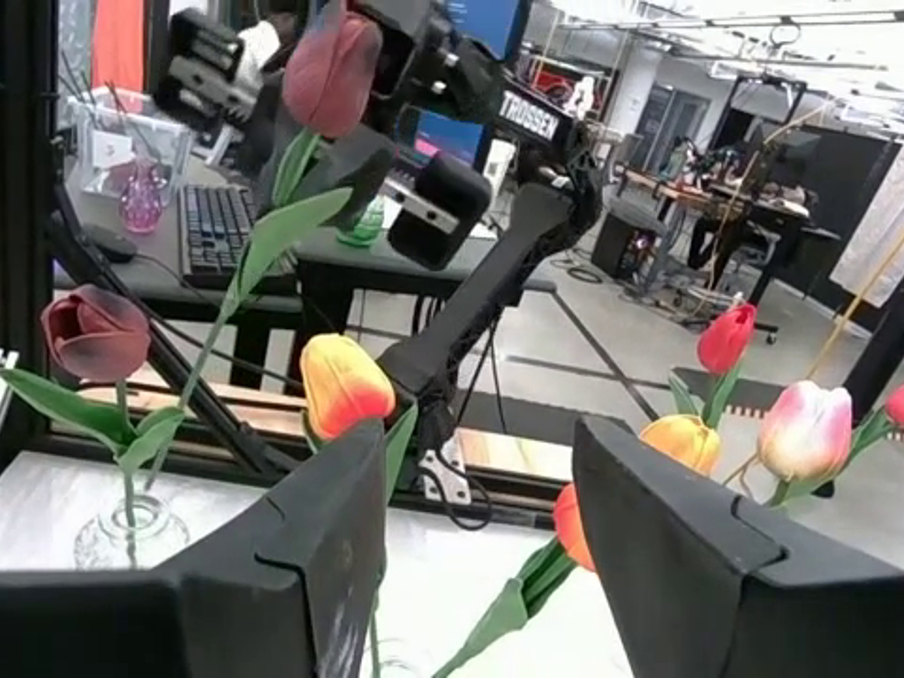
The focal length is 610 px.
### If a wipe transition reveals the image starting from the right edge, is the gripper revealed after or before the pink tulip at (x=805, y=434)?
After.

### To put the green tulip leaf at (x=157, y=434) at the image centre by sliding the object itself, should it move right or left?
Right.

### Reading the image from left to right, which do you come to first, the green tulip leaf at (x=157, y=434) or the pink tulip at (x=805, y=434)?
The green tulip leaf.

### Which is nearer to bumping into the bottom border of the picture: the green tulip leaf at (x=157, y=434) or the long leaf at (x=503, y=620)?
The long leaf.

